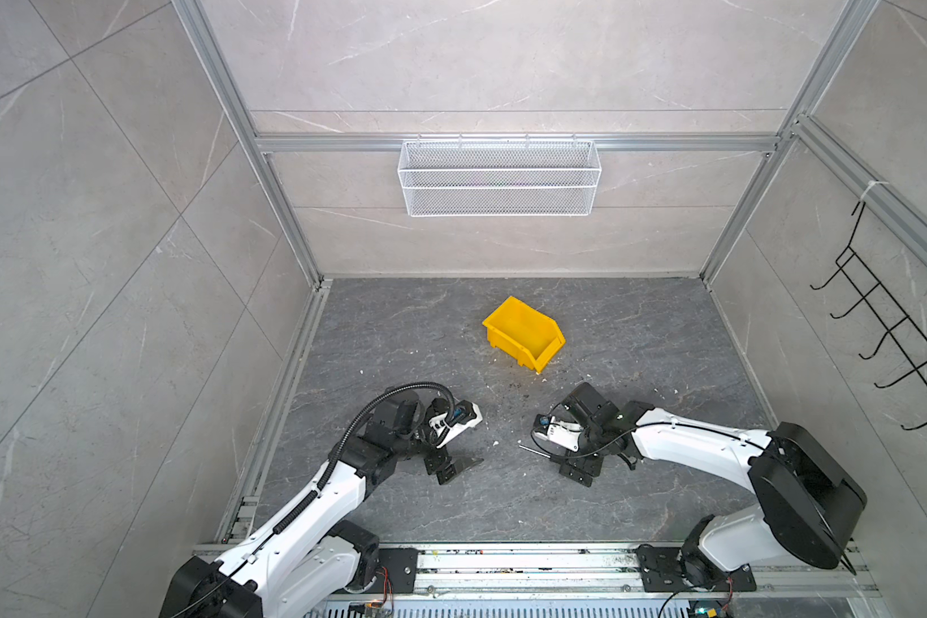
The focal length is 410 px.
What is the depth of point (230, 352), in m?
0.873
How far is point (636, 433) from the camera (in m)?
0.609
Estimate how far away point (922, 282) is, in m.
0.666
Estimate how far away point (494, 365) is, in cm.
103.7
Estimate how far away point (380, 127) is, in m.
0.926
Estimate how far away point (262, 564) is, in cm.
43.4
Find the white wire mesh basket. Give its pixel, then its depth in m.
(425, 168), 0.942 m
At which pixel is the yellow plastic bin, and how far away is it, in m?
(516, 328), 1.093 m
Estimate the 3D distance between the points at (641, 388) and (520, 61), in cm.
77.1
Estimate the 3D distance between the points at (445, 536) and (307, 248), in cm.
84.9
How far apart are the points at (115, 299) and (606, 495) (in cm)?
91.0
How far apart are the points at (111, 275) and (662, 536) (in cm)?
102.8
